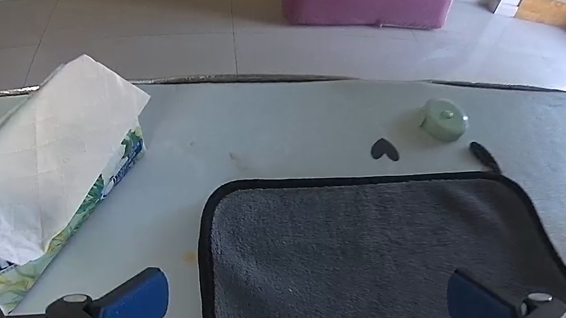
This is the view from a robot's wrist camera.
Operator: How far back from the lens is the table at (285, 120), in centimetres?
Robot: roughly 39.1 centimetres
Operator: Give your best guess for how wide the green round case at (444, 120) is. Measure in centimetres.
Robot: roughly 4.8 centimetres
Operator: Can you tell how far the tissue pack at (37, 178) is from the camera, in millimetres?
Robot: roughly 246 millimetres
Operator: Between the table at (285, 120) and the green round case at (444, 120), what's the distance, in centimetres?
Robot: roughly 15.8 centimetres
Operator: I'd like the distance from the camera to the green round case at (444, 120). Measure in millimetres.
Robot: roughly 412 millimetres
